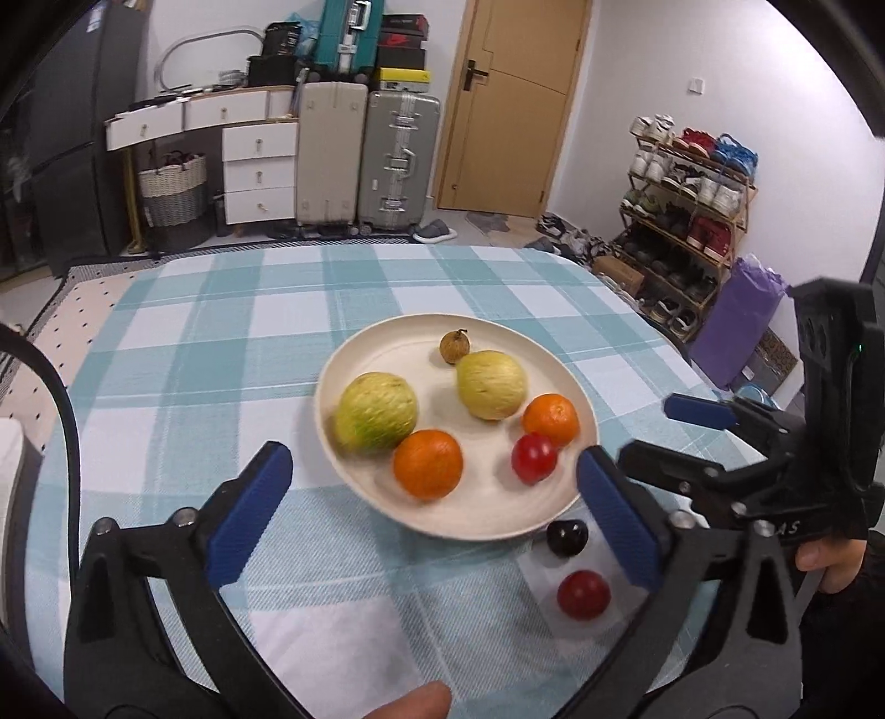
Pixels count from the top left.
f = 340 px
open gripper how much for the red tomato @ x=532, y=460?

2.9 cm

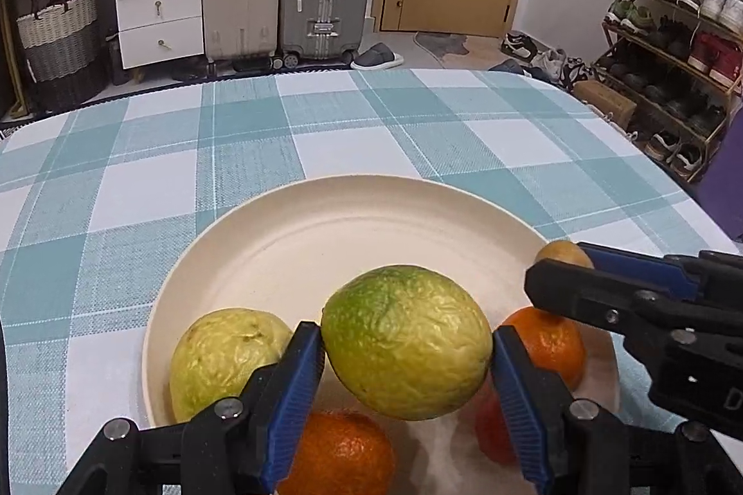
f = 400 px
open gripper how much for the green fruit @ x=408, y=341?

4.4 cm

